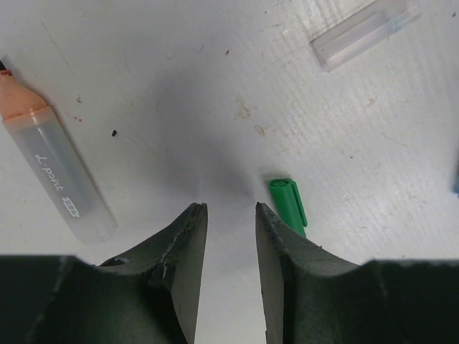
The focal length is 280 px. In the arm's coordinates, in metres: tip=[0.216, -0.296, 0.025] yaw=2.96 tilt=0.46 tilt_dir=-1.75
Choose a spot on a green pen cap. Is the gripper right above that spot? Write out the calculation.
Green pen cap: at (282, 189)
Spot straight below the gripper: (230, 198)
Offset right in the image ≈ 0.028 m
Offset up in the image ≈ 0.009 m
Image right, in the arm's axes = (cos(yaw), sin(yaw)) = (cos(2.96), sin(2.96)) = (-0.984, 0.181)
Image up, in the arm's axes = (-sin(yaw), cos(yaw)) = (-0.181, -0.984)
Move = offset right * image right + offset up * image up = 0.028 * (-0.984, 0.181) + 0.009 * (-0.181, -0.984) = (-0.029, -0.004) m
Goal = tip + move = (0.216, -0.296) + (-0.029, -0.004) = (0.187, -0.300) m
Length of the move = sqrt((-0.029)^2 + (-0.004)^2) = 0.029 m
Lined up (within 0.02 m)? 0.029 >= 0.02, so no
